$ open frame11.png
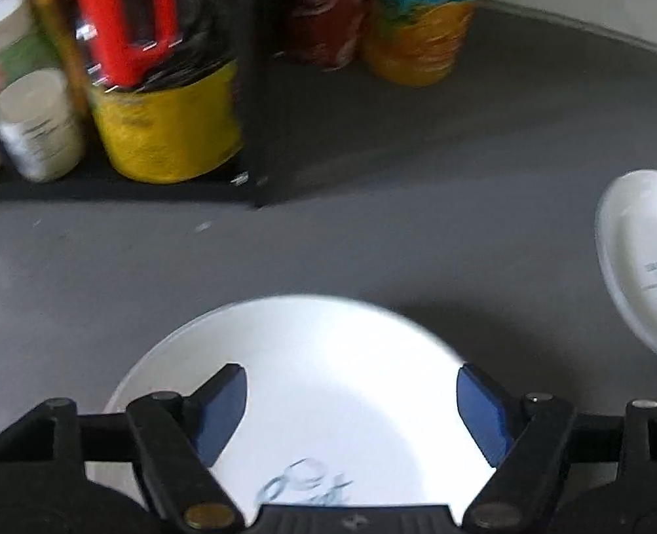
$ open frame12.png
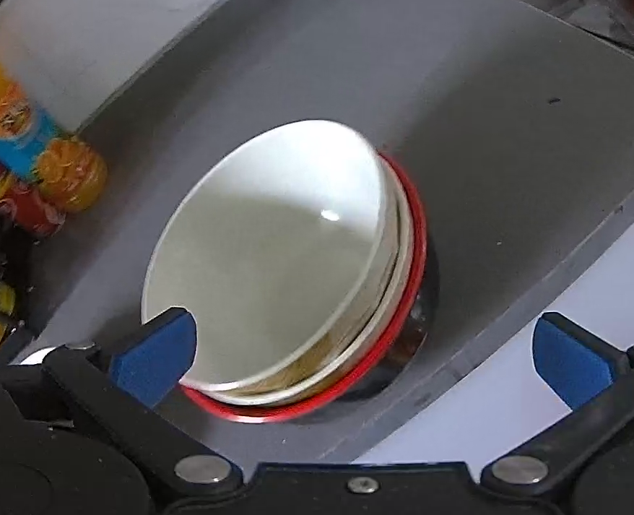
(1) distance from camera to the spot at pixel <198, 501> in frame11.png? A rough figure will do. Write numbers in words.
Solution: Six centimetres.
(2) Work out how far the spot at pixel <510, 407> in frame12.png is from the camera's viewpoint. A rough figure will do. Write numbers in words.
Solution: Forty-two centimetres.
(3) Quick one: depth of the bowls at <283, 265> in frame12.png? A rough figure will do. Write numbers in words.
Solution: Thirty-two centimetres.
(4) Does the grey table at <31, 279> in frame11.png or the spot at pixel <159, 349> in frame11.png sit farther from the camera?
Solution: The grey table at <31, 279> in frame11.png.
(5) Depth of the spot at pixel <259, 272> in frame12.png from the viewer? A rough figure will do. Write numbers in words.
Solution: Thirty-three centimetres.
